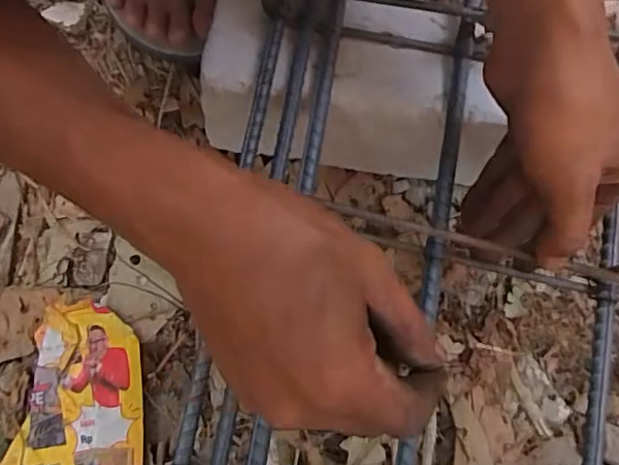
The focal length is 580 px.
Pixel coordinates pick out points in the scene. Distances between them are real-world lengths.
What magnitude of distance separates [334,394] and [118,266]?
1.030 feet

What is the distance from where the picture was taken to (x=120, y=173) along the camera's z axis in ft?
0.762

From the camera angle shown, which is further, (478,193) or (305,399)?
(478,193)

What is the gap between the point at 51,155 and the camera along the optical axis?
0.755 feet

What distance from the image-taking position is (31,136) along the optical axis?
22.8 cm

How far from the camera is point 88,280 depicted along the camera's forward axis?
47.6 cm

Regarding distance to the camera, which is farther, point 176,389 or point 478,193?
point 176,389

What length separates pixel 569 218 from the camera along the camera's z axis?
311mm

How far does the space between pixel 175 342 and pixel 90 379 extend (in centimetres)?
7.2

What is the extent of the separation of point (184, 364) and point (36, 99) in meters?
0.296

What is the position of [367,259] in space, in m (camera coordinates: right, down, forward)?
(0.023, 0.011, 0.240)

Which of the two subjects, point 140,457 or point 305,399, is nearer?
point 305,399

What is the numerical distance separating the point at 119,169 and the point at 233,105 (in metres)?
0.198

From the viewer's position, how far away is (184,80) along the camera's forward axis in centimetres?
50.6

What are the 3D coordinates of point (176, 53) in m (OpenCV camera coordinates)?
(-0.114, -0.153, 0.495)

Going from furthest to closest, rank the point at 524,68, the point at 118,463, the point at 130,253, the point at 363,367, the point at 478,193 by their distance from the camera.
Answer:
the point at 130,253
the point at 118,463
the point at 478,193
the point at 524,68
the point at 363,367

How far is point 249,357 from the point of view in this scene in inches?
9.05

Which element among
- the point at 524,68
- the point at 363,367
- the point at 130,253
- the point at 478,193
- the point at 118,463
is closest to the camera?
the point at 363,367

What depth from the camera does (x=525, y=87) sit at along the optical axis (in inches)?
11.85

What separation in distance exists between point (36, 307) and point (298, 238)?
33.1cm

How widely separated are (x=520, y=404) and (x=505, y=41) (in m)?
0.284

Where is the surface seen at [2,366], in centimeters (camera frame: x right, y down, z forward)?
(-24.8, 10.8, 45.0)

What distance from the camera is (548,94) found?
292 mm
